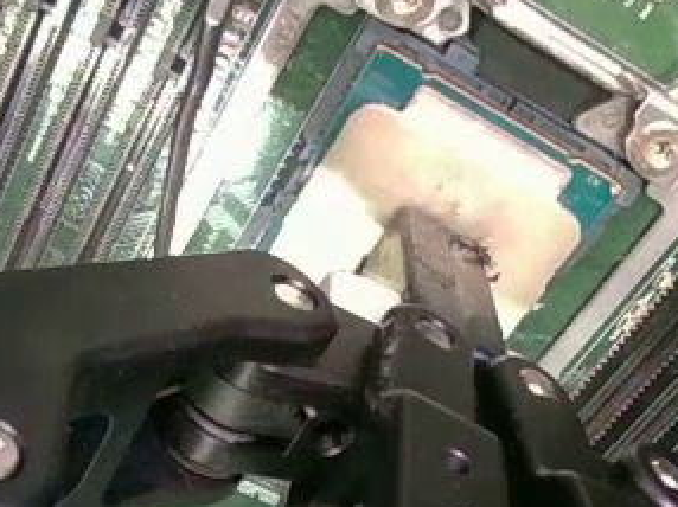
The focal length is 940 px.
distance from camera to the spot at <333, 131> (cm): 15
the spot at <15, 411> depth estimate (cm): 7
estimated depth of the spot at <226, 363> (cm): 10
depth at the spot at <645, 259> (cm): 16
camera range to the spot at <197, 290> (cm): 10
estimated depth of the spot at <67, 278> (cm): 9
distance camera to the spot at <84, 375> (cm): 8
